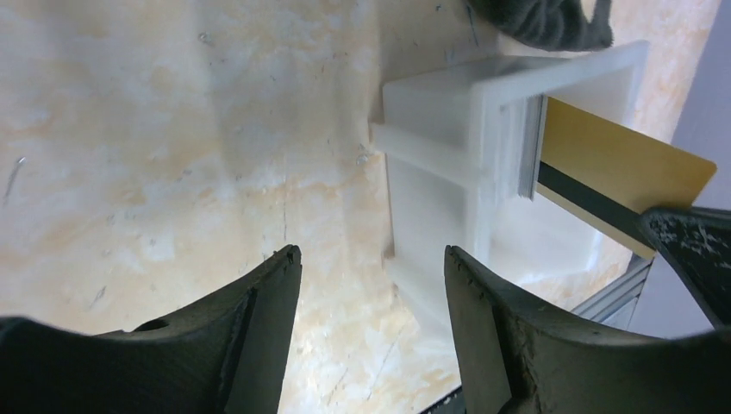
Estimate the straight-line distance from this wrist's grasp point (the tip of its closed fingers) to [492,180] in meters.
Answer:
0.058

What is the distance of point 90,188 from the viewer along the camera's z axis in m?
0.143

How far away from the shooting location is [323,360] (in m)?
0.252

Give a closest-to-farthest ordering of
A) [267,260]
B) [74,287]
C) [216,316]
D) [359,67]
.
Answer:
[216,316], [267,260], [74,287], [359,67]

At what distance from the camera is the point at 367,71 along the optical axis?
0.190 m

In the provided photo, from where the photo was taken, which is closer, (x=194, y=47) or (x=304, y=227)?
(x=194, y=47)

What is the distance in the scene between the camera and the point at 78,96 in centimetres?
13.1

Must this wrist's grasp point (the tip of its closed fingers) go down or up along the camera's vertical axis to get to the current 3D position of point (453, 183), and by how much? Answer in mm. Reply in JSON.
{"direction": "up", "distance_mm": 30}

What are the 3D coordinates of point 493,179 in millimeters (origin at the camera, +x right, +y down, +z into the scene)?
(50, -11, 153)

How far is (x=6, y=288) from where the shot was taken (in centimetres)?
14.0

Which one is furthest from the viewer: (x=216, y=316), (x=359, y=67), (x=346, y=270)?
(x=346, y=270)

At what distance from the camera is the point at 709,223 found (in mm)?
151

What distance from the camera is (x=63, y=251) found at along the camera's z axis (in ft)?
0.476

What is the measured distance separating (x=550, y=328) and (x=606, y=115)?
6.69 inches

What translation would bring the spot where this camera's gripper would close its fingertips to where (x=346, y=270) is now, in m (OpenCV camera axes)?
(-0.016, 0.020, 0.083)

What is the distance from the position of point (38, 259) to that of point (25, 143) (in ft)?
0.148

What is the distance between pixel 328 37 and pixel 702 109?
0.507 metres

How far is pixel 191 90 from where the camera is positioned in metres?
0.149

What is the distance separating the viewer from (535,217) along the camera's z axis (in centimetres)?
27.0

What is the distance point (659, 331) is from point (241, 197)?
71.4 cm

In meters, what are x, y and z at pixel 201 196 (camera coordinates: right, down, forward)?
(-0.077, -0.005, 0.167)

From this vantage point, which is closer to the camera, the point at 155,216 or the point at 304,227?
the point at 155,216

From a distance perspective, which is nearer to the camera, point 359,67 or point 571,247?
point 359,67

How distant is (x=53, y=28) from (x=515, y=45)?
23.8 centimetres

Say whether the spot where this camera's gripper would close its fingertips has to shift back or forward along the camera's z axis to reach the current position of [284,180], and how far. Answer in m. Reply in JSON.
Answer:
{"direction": "forward", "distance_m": 0.038}

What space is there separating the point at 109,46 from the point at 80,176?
0.049 meters

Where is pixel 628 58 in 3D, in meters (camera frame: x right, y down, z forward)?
(0.123, -0.071, 0.176)
